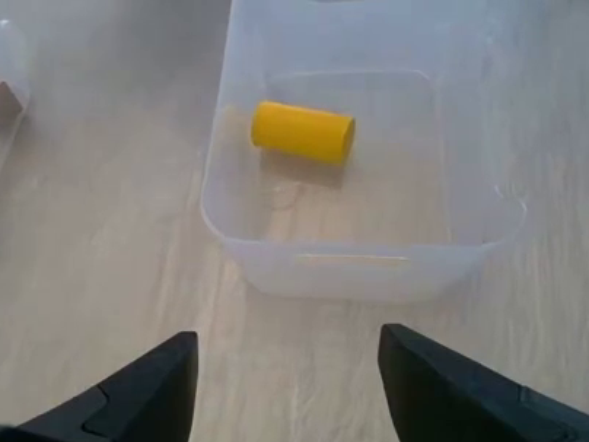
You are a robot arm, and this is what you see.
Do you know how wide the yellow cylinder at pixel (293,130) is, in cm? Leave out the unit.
2.7
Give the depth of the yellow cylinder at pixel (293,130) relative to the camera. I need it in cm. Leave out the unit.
29.2
